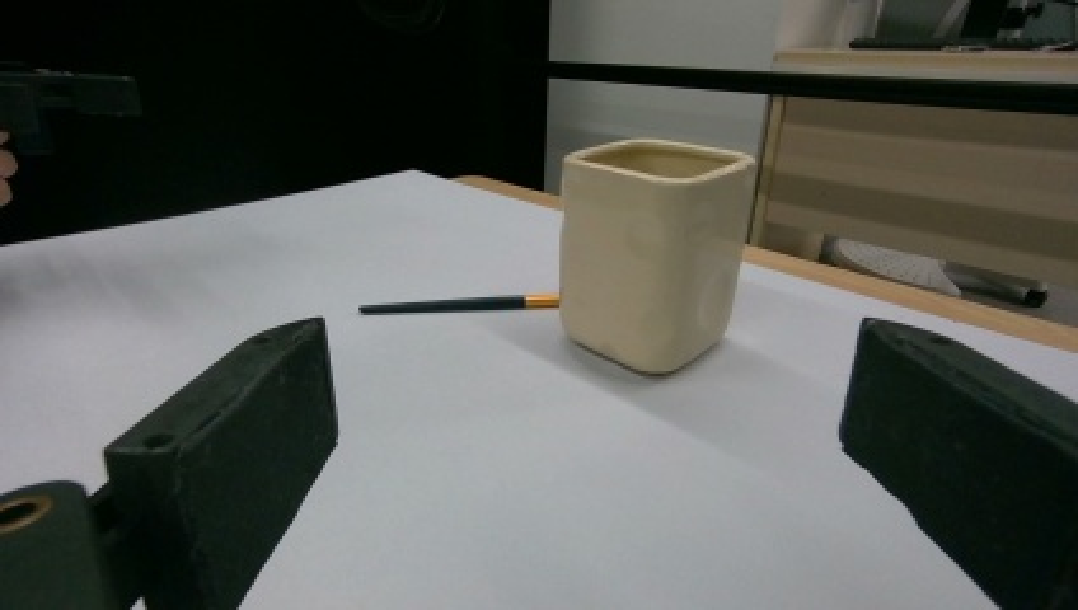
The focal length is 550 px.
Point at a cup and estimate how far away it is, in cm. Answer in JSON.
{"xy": [657, 196], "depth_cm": 24.5}
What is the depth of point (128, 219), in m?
1.212
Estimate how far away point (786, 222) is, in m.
1.466
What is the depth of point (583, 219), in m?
0.279
